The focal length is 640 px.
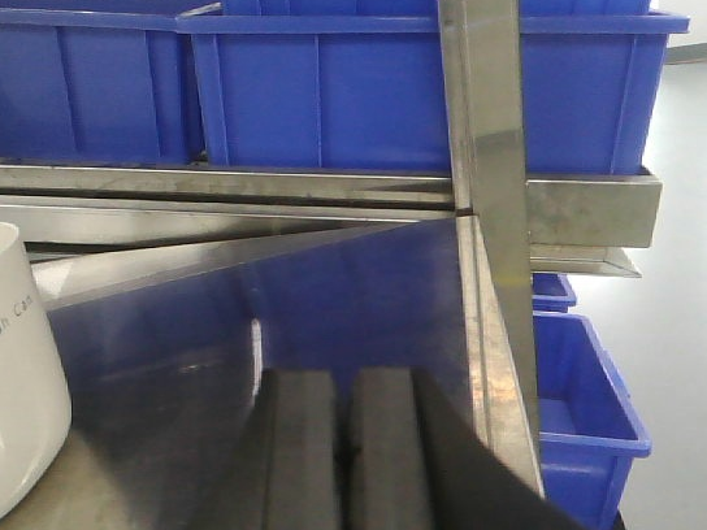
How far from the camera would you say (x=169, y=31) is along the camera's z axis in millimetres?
637

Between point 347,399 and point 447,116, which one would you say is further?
point 447,116

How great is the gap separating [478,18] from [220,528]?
0.506 m

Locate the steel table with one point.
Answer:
(254, 338)

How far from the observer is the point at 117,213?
2.034 ft

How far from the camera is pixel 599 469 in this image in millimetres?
919

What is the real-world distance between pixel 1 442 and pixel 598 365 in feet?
3.490

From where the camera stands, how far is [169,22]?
609 mm

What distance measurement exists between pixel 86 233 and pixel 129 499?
0.390m

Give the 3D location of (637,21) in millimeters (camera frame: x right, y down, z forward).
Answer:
(236, -203, 537)

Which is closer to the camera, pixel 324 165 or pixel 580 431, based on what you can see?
pixel 324 165

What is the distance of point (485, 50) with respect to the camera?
522 mm

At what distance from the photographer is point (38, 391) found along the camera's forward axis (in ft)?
1.050

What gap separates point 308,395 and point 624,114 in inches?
22.36

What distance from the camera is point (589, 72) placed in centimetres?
56.8

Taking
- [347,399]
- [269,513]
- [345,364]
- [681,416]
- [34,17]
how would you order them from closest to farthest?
[269,513] < [347,399] < [345,364] < [34,17] < [681,416]

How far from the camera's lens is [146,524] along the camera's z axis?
0.953ft

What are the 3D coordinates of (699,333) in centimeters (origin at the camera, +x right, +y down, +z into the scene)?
(90.6, 17.8, 172.9)
